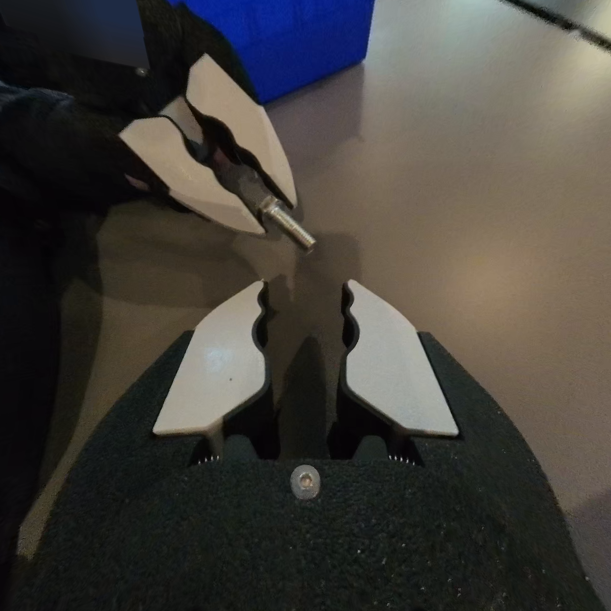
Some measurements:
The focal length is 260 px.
Looking through the camera, the spot at (15, 314) is about 6.2 inches away.
A string stretched from the spot at (15, 314) to the spot at (138, 90) would measure 6.0 inches.
Straight-line distance, the spot at (188, 234) to the spot at (159, 32): 4.8 inches.
Along the camera's viewing axis, the spot at (138, 90) is 5.6 inches out.
Of the pair the spot at (188, 234) and the spot at (323, 368), the one farther out is the spot at (188, 234).
For the spot at (159, 32) versus the spot at (31, 345), the deeper object is the spot at (31, 345).
The spot at (26, 254) is at a depth of 7.2 inches.
